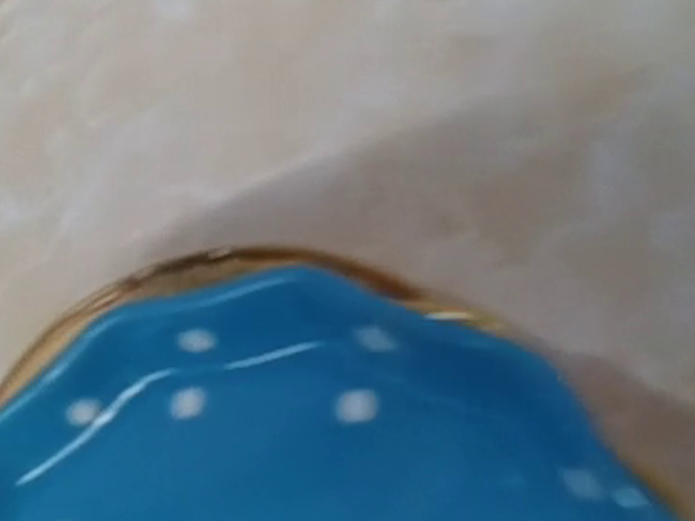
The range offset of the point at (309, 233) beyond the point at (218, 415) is 6 centimeters.
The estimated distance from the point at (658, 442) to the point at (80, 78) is 21 centimeters.
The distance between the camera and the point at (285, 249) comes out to 27 centimeters.
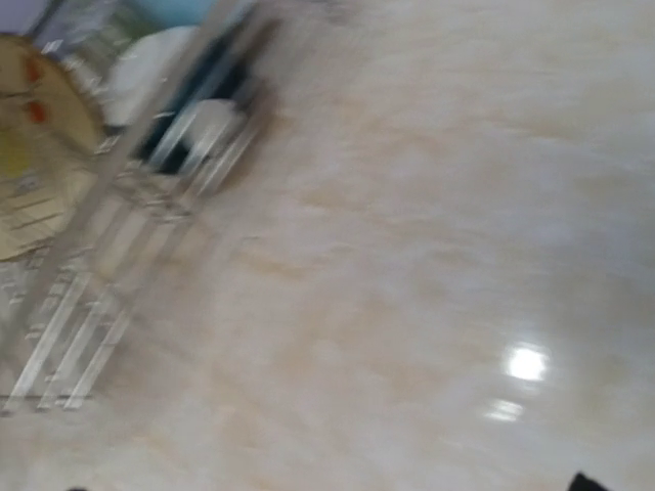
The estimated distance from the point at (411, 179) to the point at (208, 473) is 22 centimeters.
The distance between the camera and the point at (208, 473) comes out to 30 centimeters.
